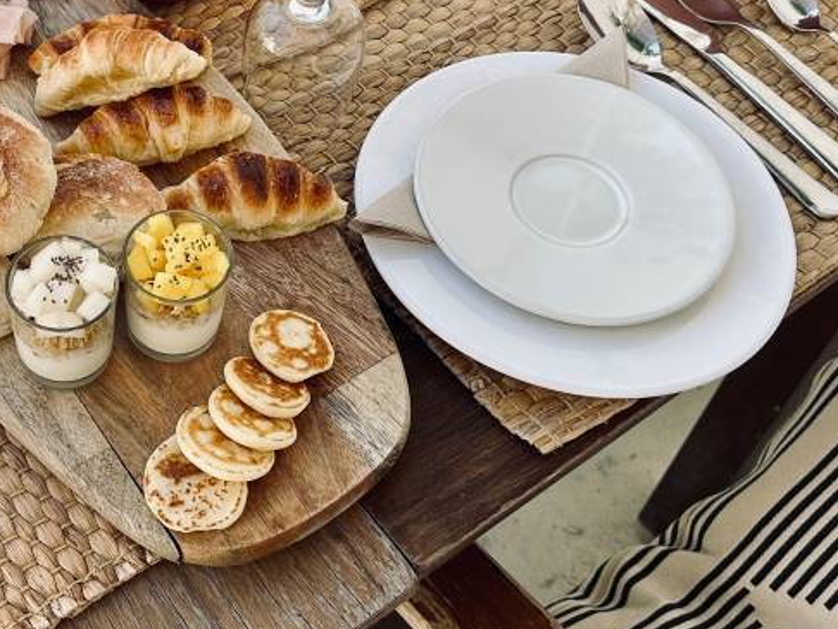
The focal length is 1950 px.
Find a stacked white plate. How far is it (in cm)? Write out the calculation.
Position in the image: (580, 226)
Opposite edges: (364, 142), (785, 311)
Span in pixels = √((785 - 364)² + (311 - 142)²) = 454 px
Physical span ≈ 25.9 cm
Distance = focal length × physical span / span in pixels = 1950 × 25.9 / 454 = 111.2 cm
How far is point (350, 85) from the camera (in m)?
1.22
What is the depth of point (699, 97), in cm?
118.9
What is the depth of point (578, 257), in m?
1.10
